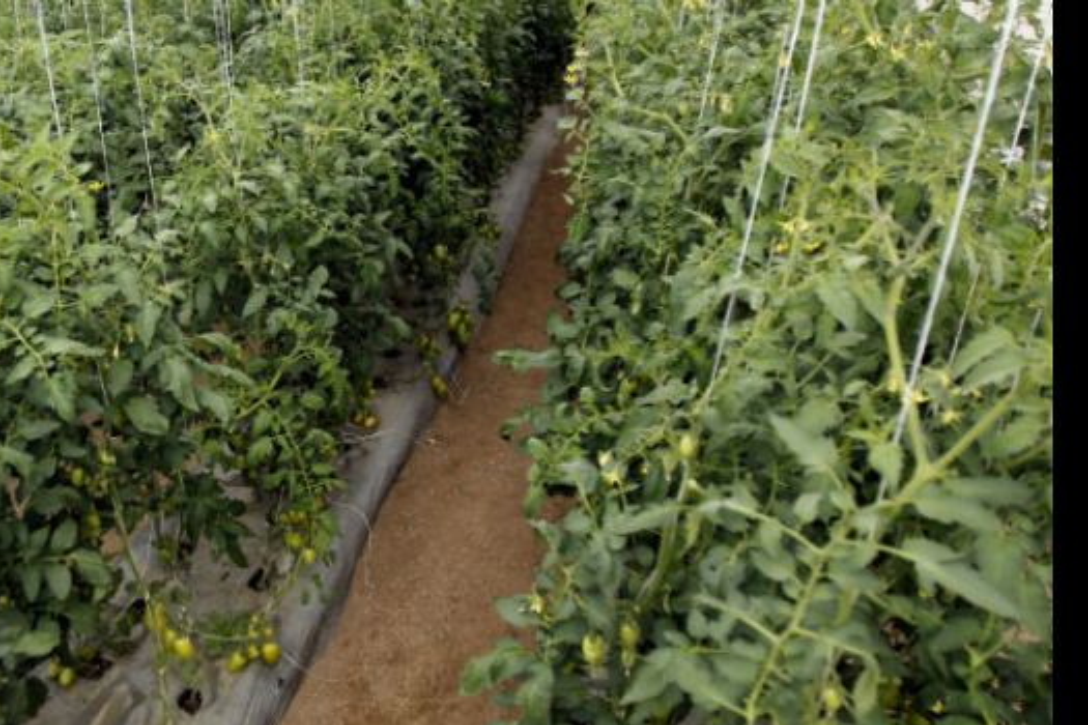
<question>Tell me the distance from the camera to the green leaf at 958,576. Answer in m.</question>
<answer>0.894 metres</answer>
